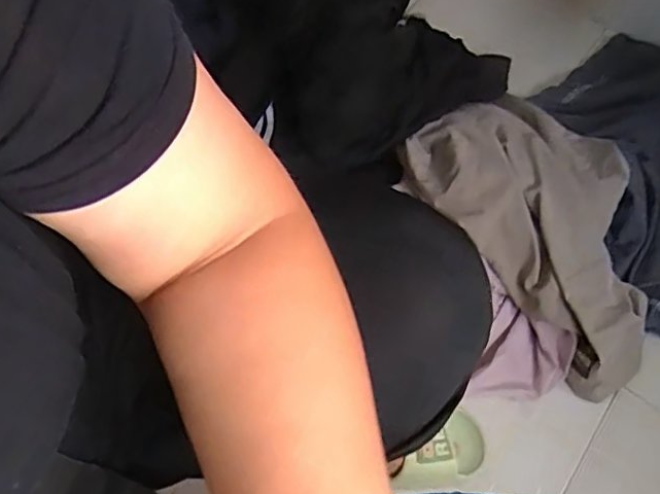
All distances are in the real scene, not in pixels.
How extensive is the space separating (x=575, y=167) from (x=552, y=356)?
10.44 inches

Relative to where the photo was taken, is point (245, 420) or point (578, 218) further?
point (578, 218)

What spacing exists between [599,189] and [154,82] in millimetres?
729

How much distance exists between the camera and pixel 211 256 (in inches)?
10.51

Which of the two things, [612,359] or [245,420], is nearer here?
[245,420]

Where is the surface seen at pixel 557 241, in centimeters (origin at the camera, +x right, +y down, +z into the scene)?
(30.0, -0.7, 82.1)

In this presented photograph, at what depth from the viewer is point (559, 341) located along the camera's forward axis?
80.2 cm

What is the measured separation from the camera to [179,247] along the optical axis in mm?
259

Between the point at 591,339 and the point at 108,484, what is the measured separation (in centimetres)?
62.1

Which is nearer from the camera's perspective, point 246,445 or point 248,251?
point 246,445

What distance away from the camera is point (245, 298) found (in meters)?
0.260

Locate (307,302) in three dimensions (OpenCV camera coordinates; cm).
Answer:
(-1.0, 2.4, 27.1)

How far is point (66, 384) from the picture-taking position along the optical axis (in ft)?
0.809

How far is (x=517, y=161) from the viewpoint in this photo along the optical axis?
839 mm

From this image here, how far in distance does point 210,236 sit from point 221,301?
0.029 metres

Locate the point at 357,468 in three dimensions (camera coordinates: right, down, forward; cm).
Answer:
(1.1, 8.9, 24.9)

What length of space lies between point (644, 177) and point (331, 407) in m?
0.819

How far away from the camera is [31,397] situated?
0.228 m

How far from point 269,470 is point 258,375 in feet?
0.119

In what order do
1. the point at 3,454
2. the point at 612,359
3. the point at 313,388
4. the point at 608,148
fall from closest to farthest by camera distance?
the point at 3,454, the point at 313,388, the point at 612,359, the point at 608,148

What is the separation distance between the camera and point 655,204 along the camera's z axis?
2.984ft

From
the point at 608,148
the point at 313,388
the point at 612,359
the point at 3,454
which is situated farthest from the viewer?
the point at 608,148

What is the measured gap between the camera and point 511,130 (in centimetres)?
89.5
